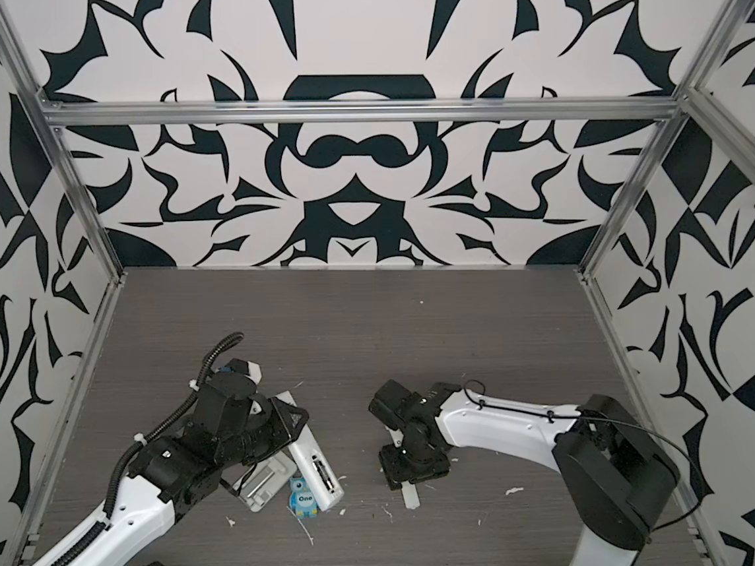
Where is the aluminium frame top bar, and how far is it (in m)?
(50, 111), 0.936 m
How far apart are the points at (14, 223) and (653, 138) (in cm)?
122.8
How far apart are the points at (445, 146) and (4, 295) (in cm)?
87.9
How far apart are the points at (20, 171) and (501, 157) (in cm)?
93.5
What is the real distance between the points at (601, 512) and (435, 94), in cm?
77.3
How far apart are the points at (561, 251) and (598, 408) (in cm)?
83.0
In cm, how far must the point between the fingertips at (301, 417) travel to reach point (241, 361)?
13.2
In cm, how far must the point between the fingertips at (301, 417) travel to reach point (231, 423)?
20.2
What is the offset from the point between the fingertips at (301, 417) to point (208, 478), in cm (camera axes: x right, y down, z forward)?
-9.4, 2.7, -21.7
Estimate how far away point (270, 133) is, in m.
1.006
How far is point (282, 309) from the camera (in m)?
1.265
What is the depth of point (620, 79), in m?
0.917
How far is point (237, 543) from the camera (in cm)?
84.3
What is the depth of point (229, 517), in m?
0.854
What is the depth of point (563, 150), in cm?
103.8
